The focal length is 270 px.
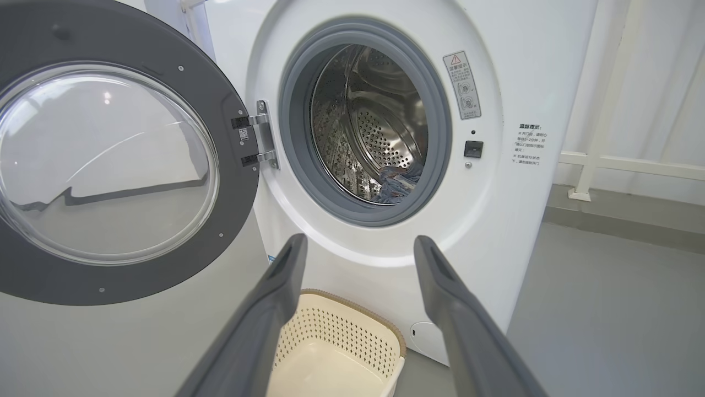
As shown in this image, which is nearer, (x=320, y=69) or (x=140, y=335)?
(x=320, y=69)

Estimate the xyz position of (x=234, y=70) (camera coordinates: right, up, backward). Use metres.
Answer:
(-0.211, 0.228, -0.474)

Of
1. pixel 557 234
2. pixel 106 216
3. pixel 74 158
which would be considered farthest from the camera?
pixel 557 234

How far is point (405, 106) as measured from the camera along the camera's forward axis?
26.93 inches

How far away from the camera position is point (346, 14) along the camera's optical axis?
1.150ft

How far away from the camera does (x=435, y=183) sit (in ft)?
1.268

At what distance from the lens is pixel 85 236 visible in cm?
34.6

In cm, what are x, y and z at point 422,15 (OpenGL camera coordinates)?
(8.0, 21.2, -30.6)

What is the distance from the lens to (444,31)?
302 mm

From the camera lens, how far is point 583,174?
876 millimetres

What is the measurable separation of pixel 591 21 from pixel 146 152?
52.6 cm

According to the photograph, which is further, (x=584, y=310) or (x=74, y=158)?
(x=584, y=310)

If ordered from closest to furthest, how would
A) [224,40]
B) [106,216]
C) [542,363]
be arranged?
[106,216], [224,40], [542,363]

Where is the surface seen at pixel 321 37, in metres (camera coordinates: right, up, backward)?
(-0.045, 0.233, -0.386)

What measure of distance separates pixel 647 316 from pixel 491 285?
537 millimetres

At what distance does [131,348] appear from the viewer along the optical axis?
59.8 cm

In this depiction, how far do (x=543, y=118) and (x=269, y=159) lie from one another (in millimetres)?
449

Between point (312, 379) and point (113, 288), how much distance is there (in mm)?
381

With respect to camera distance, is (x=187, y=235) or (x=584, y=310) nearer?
(x=187, y=235)

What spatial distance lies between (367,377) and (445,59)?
55.4 centimetres

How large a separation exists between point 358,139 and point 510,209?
0.494 meters

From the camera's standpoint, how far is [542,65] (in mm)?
259

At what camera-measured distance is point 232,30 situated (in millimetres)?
436
